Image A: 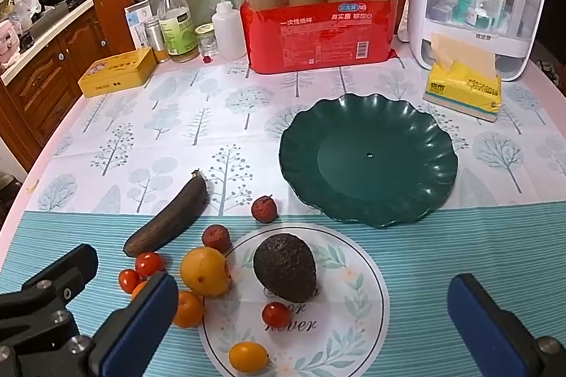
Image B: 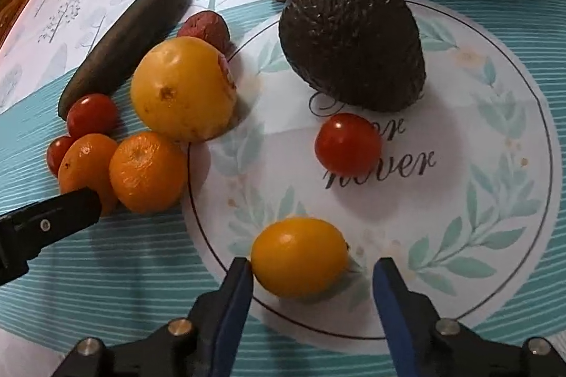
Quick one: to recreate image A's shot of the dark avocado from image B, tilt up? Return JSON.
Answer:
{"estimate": "yes"}
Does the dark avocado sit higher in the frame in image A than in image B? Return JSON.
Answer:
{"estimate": "no"}
